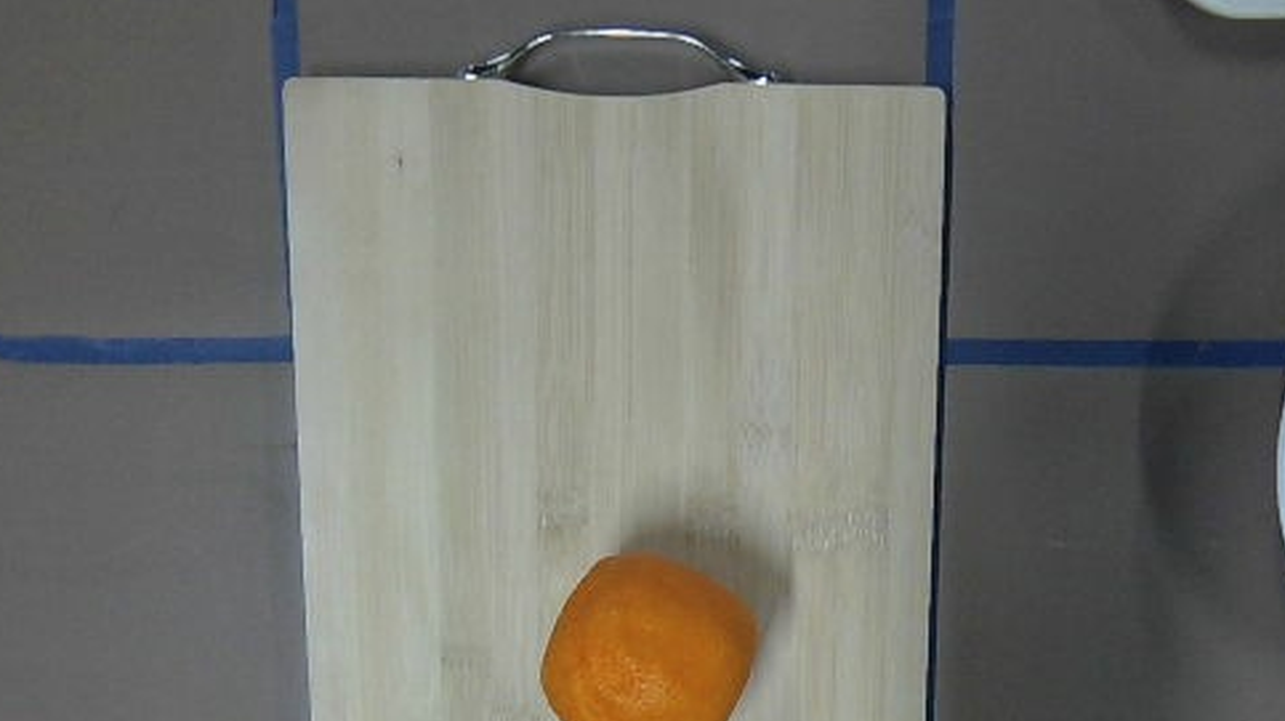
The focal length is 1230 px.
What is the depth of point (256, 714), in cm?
49.8
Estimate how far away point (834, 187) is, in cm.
45.1
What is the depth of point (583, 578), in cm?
43.6
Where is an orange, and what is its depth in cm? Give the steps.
Position in the image: (655, 642)
Edges: (559, 614), (735, 702)
Apparent span = sqrt((735 - 559)**2 + (702 - 614)**2) = 197 px
True span ~ 6.7 cm
Distance = focal length * true span / apparent span = 1230 * 6.7 / 197 = 41.8 cm
